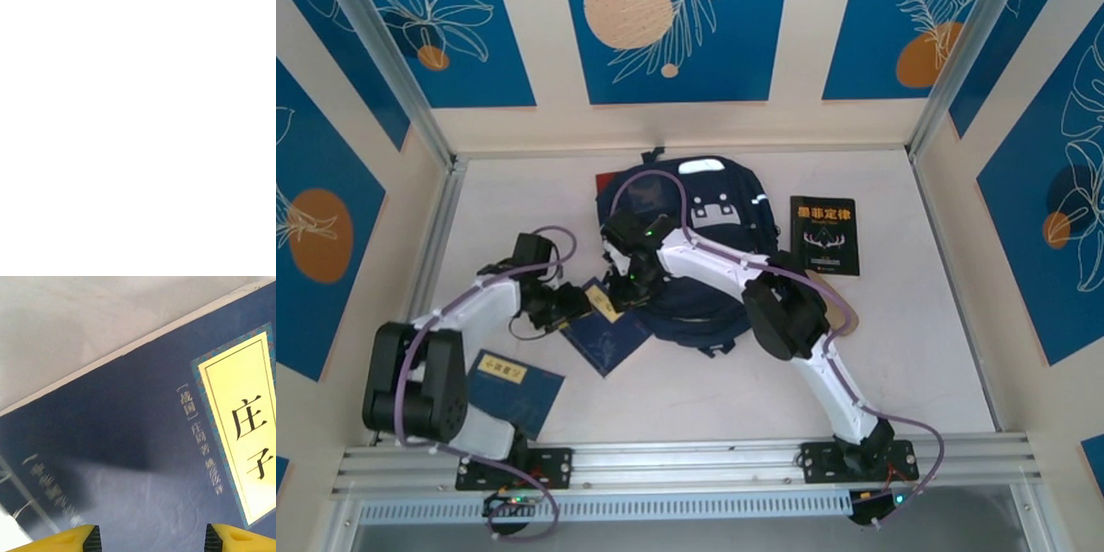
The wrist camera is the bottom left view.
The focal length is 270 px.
> Still short of the blue book @ [136, 452] after the jaws advance 36 mm straight ahead?
No
> vertical offset, wrist-cam image, gripper line to the blue book @ [136, 452]
Roughly is fine.
21 mm up
> How far must I translate sideways so my jaws align with the blue book @ [136, 452]? Roughly is fine.
7 mm to the left
